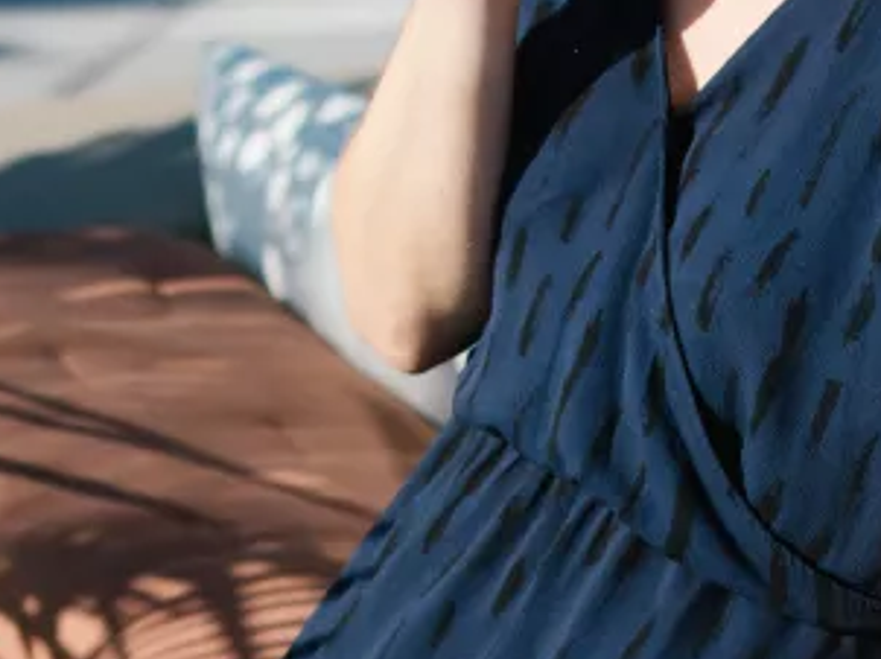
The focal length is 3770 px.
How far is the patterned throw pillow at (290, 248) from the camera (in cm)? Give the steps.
Edges: (213, 53), (439, 423)
Physical size ≈ 35.3 cm
Size in pixels = √((439 - 213)² + (423 - 53)²) = 434 px
Distance from the camera = focal length × physical size / size in pixels = 3770 × 35.3 / 434 = 306.6 cm
